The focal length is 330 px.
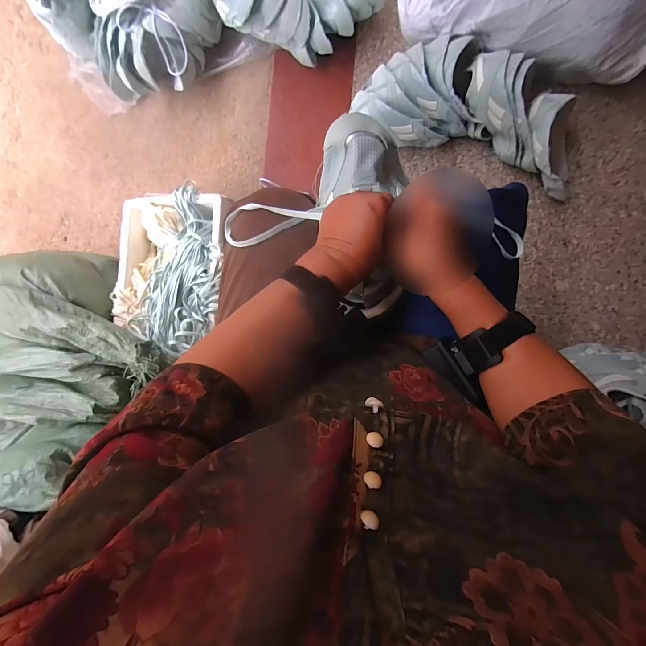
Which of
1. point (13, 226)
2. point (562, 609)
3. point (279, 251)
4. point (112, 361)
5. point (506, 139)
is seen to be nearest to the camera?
point (562, 609)

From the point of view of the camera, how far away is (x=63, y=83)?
3.495 feet

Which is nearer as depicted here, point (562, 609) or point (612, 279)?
point (562, 609)

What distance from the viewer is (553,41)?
716 mm

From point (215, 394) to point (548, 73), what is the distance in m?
1.004

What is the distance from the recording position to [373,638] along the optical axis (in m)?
0.143

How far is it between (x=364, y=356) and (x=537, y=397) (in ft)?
0.516

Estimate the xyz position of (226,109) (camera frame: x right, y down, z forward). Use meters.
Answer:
(-0.274, -0.602, 0.938)

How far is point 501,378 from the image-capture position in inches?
11.58

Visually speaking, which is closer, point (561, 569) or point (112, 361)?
point (561, 569)

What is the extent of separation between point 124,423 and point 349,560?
0.556 ft

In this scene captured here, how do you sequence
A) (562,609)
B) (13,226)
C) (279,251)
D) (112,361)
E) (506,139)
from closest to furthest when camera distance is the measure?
1. (562,609)
2. (279,251)
3. (112,361)
4. (506,139)
5. (13,226)

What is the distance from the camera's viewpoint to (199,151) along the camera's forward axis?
95.1cm

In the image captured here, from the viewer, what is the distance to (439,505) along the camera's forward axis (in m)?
0.199

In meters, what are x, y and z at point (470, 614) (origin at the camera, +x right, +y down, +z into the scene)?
(0.068, 0.134, 0.153)

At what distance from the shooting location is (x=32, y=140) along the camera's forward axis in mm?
1087

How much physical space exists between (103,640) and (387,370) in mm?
274

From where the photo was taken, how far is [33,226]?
1059mm

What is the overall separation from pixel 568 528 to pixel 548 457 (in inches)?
3.86

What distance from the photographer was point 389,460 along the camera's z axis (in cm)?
20.6

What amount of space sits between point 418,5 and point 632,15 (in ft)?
1.408

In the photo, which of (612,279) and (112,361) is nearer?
(112,361)

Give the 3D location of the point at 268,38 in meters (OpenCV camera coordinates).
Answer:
(-0.137, -0.722, 0.843)
